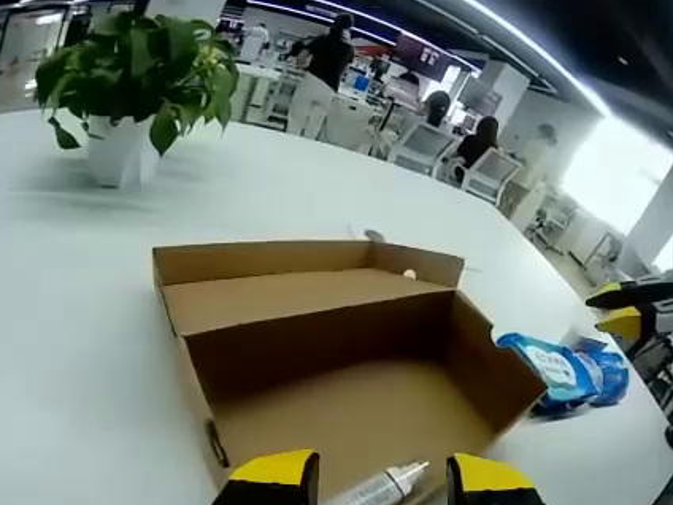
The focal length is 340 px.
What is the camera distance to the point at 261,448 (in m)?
0.23

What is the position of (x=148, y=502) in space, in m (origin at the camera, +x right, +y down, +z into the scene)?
(-0.143, 0.165, 0.159)

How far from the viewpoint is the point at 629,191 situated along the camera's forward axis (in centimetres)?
321.0

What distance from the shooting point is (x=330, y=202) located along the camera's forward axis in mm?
670

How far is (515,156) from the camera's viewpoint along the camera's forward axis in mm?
3002

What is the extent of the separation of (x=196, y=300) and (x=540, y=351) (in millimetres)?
444

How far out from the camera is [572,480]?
25.8 centimetres

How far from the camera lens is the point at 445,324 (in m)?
0.36

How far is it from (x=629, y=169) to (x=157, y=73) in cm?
517.7

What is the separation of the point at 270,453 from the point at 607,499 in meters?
0.43

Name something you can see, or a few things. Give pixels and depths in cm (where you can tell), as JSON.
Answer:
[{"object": "big white round table", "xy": [19, 364]}, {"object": "white pot", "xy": [119, 154], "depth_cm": 43.9}, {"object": "brown cardboard shoe box", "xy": [337, 364], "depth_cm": 31.8}]

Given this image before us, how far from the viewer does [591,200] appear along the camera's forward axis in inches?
147.62

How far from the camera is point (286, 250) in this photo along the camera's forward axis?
395mm

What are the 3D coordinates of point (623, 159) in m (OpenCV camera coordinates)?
(3.910, -1.517, 3.308)

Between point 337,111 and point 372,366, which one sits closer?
point 372,366

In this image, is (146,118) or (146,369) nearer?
(146,369)

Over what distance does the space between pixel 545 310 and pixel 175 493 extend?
2.385 ft

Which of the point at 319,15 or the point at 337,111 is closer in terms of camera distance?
the point at 337,111
